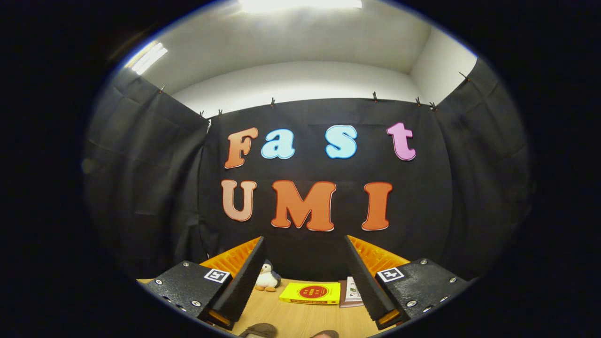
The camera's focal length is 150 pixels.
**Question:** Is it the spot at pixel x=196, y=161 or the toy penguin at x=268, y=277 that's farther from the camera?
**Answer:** the spot at pixel x=196, y=161

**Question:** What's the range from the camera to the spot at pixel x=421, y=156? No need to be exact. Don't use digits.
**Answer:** seventy-four centimetres

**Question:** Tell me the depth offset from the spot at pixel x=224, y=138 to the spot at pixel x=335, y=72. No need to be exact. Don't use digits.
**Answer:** twenty-two centimetres

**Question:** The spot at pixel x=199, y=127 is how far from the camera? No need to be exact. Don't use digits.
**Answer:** one hundred twenty-two centimetres

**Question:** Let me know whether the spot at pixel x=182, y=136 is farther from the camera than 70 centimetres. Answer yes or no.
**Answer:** yes

